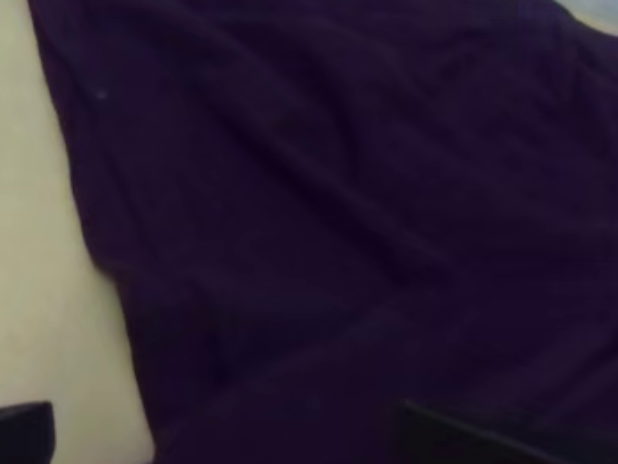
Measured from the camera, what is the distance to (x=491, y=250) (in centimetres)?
27.2

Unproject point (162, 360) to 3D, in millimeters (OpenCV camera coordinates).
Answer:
(-48, 42, 193)

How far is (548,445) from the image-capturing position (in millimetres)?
71

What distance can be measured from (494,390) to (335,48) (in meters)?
0.170

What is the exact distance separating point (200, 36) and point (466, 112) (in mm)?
146

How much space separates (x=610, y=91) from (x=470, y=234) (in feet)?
0.639

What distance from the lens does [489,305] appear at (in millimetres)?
255

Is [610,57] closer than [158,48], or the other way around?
[158,48]

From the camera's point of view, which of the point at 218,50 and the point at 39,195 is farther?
the point at 218,50

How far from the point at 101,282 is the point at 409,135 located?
15.0cm

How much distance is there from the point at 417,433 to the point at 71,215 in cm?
16.3

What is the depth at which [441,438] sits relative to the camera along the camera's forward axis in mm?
92

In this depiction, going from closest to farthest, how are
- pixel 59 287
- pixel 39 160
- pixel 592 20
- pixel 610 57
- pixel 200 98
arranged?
pixel 59 287 < pixel 39 160 < pixel 200 98 < pixel 610 57 < pixel 592 20

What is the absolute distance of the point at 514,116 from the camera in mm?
339

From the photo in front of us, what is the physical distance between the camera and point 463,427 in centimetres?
8.7

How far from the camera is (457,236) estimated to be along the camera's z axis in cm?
26.8

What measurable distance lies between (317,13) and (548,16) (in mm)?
209

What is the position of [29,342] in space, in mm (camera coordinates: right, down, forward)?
(-91, 36, 183)

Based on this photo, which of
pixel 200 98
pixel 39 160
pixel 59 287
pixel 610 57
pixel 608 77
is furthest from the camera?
pixel 610 57

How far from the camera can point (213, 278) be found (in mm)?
213

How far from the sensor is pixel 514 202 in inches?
11.39

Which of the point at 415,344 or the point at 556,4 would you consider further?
the point at 556,4

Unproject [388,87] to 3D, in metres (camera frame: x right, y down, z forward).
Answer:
(0.039, -0.069, 0.286)
